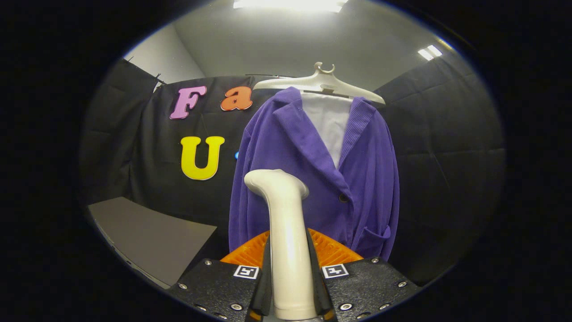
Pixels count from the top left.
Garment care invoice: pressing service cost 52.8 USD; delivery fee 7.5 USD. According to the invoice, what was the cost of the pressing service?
52.8 USD
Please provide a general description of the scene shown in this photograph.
A wide-angle view shows a garment with long sleeves and lapels suspended in front of black fabric drapes. Several colourful letters are displayed on the dark backdrop to the left, and a gripper is visible at the bottom of the frame. The area is lit from above by ceiling lights.
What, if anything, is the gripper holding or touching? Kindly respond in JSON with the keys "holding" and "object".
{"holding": true, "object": "cream-white plastic device with a rounded head"}
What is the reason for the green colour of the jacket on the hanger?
The jacket is purple, not green.
What distance is there between the patch pocket at (373, 239) and the white inner panel at (330, 123)? A rough figure will do.
31cm
